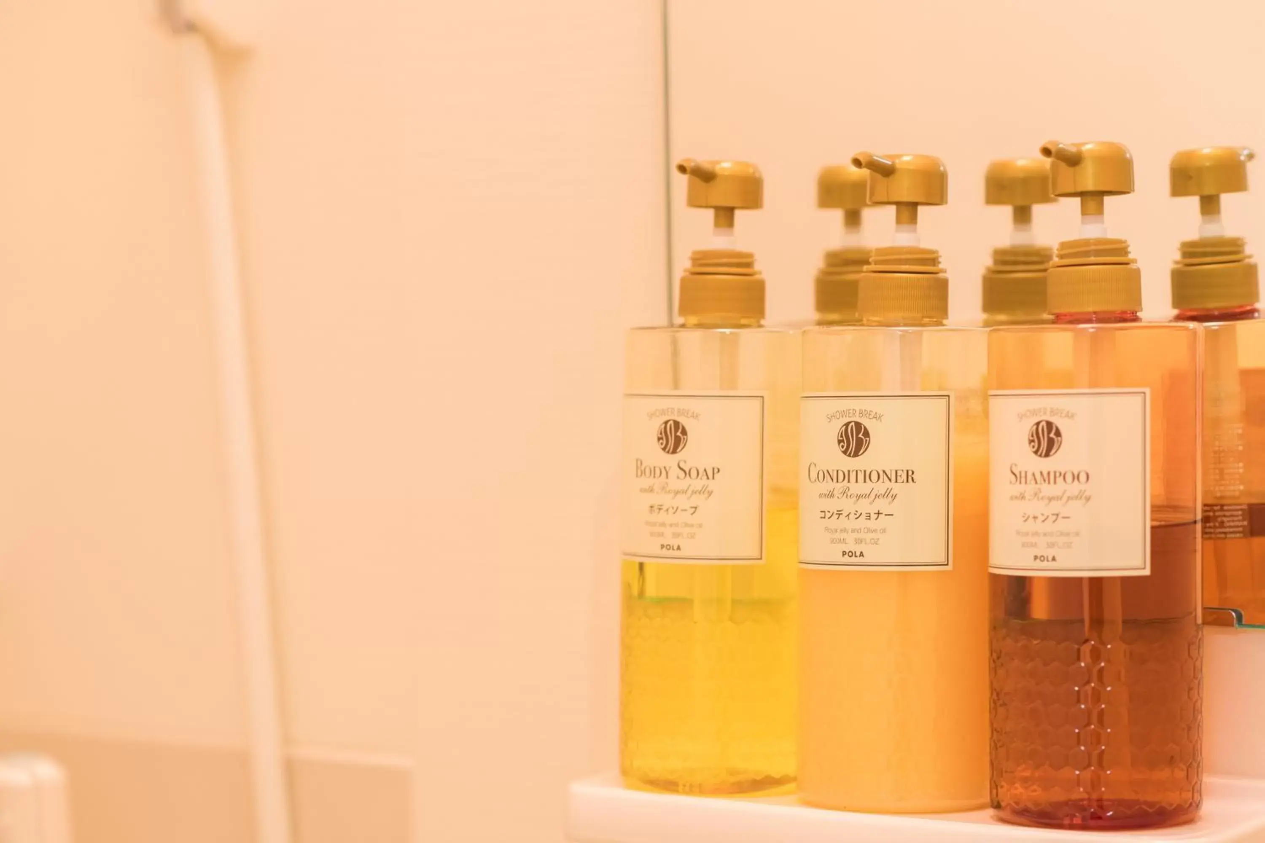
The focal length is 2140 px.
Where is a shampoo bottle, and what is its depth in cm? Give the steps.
Position in the image: (1096, 536)
Endpoints: (1096, 142), (1096, 824)
Apparent span = 824 − 142 = 682 px
Physical span ≈ 22.1 cm
Distance = focal length × physical span / apparent span = 2140 × 22.1 / 682 = 69.3 cm
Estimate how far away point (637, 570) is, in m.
0.762
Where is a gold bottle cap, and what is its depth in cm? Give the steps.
Position in the image: (1092, 252)
Endpoints: (1088, 143), (1096, 311)
Apparent span = √((1096 − 1088)² + (311 − 143)²) = 168 px
Physical span ≈ 5.6 cm
Distance = focal length × physical span / apparent span = 2140 × 5.6 / 168 = 71.3 cm
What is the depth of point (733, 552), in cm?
74.1
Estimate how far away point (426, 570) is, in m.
0.996
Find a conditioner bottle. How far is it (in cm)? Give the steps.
Position in the image: (896, 532)
Endpoints: (891, 810), (901, 158)
Apparent span = √((901 − 891)² + (810 − 158)²) = 652 px
Physical span ≈ 22.0 cm
Distance = focal length × physical span / apparent span = 2140 × 22.0 / 652 = 72.2 cm
